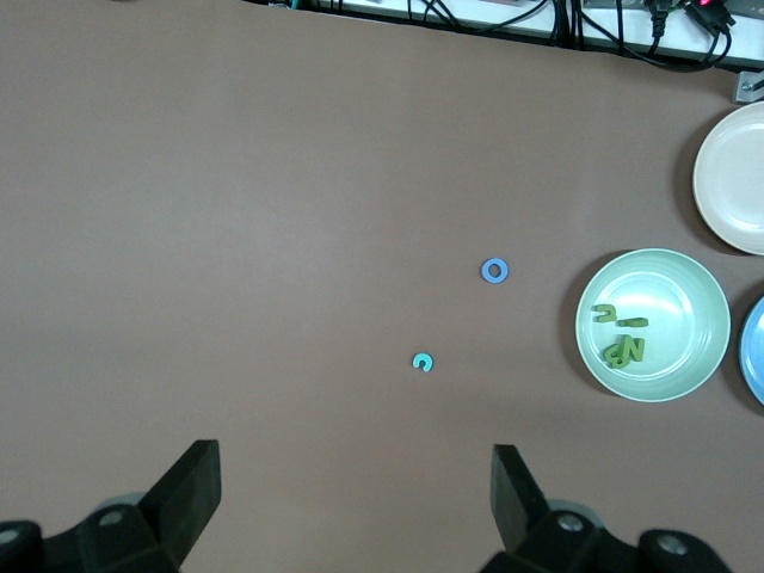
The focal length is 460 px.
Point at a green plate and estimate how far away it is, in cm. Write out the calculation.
Location: (657, 285)
Edge pixels: (598, 380), (707, 271)
Size in the image = √((707 - 598)² + (380 - 271)²) = 154 px
Real size ≈ 19.7 cm
Depth = focal length × real size / size in the image = 460 × 19.7 / 154 = 58.8 cm
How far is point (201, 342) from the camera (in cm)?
62.6
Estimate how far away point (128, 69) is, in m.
0.62
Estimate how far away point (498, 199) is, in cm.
61.7
